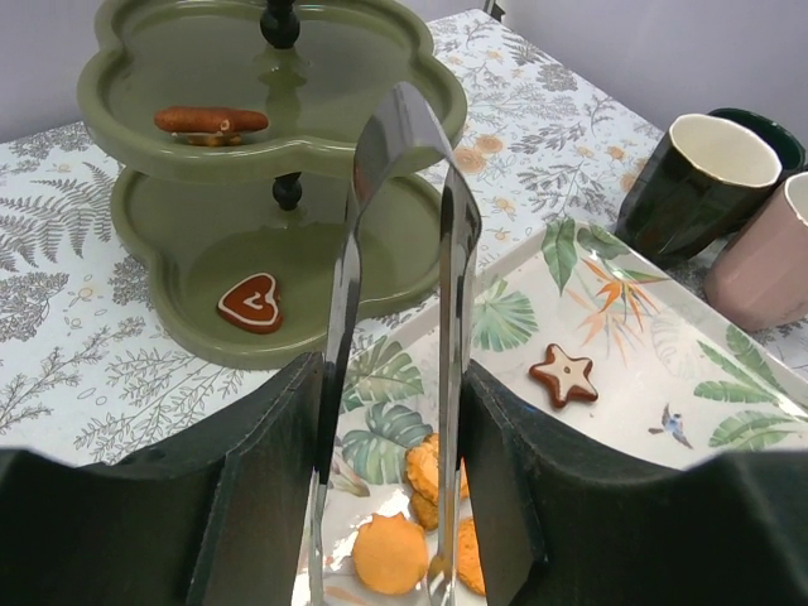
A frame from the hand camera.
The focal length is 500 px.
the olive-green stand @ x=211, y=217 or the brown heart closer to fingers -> The brown heart is nearest.
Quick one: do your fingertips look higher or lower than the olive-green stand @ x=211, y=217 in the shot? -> The fingertips are lower in the shot.
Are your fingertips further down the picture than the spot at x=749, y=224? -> Yes.
